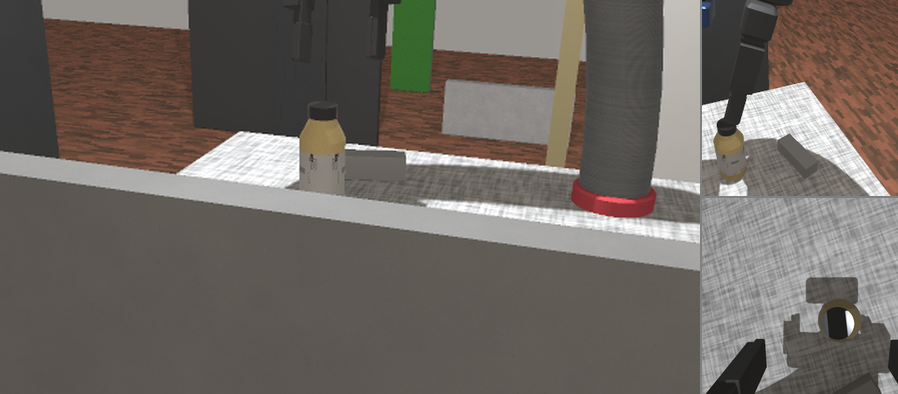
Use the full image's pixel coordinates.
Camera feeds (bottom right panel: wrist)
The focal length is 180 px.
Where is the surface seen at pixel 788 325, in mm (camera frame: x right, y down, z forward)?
(-18, 49, 293)

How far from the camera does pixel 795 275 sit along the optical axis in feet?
0.97

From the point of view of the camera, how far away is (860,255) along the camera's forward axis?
26.8 cm

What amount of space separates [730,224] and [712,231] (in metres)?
0.04

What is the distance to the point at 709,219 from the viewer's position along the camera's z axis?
34.6 centimetres

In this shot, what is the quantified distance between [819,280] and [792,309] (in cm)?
6.5

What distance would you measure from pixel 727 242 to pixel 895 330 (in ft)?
1.05

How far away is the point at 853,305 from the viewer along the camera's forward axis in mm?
189

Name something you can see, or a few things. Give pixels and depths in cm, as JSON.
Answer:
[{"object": "bottle", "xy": [839, 320], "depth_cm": 16.0}, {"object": "block", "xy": [856, 392], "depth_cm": 23.1}]

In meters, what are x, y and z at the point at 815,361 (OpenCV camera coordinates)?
(0.024, 0.103, 0.278)

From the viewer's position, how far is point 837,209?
282 mm

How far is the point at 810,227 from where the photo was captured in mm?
292

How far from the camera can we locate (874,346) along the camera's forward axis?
10.04 inches

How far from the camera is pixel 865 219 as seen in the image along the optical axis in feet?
0.88
